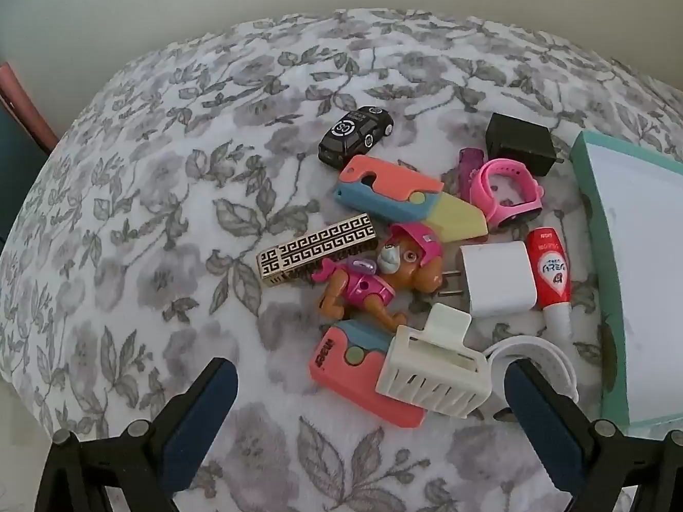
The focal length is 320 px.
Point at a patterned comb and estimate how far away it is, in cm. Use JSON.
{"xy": [314, 252], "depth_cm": 20.0}
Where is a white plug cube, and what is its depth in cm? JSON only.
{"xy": [494, 282], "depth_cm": 17.0}
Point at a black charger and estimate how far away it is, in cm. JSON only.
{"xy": [519, 143], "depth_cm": 20.8}
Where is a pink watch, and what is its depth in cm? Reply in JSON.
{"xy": [507, 191], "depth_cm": 22.3}
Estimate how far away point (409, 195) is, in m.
0.204
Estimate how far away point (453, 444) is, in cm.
16.1
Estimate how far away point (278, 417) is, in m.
0.174
